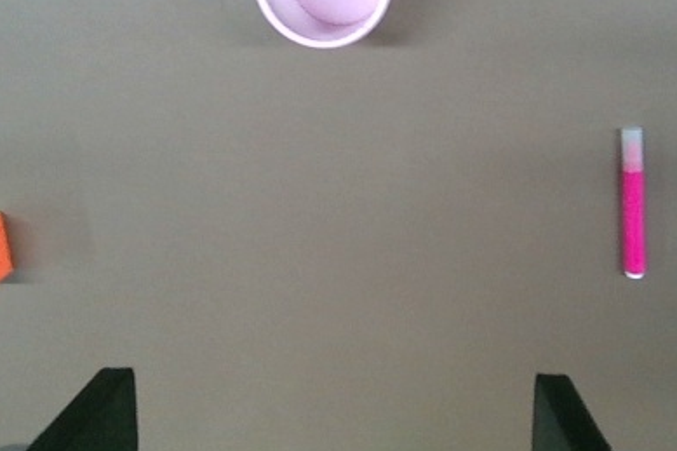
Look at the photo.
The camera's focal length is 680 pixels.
If the end effector should aim straight at the pink marker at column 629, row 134, what in-plane move is needed? In m, please.
0.213 m to the right, 0.048 m up.
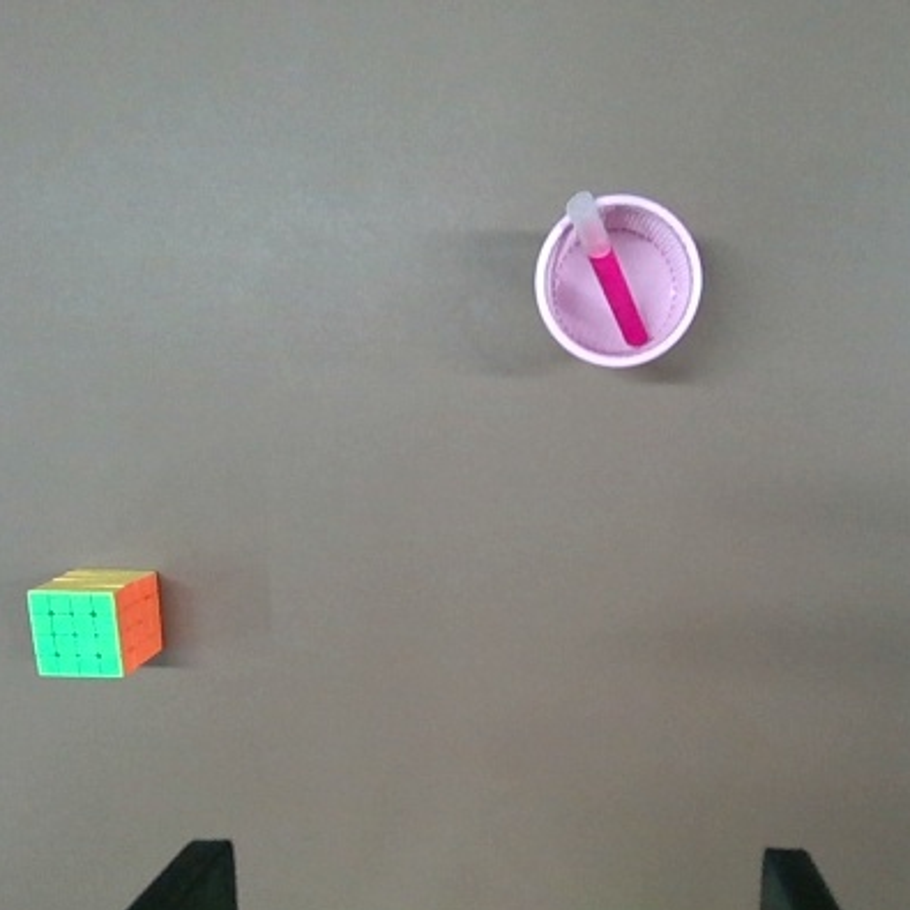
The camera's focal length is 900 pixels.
If the end effector should aim straight at the pink marker, what in-plane move is needed? In m, please.
0.029 m to the right, 0.210 m up.
